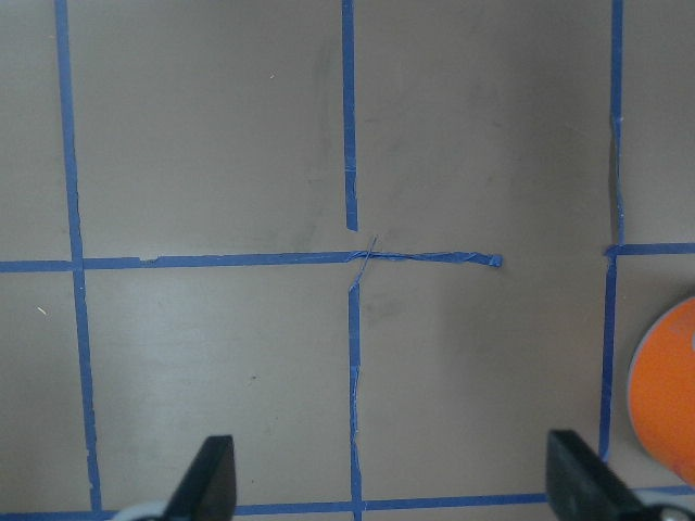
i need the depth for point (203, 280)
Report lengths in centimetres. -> about 45.0 centimetres
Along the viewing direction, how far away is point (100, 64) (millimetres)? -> about 427 millimetres
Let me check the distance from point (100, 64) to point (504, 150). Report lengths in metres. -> about 0.356 metres
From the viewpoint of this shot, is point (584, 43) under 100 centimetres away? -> yep
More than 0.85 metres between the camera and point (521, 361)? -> nope
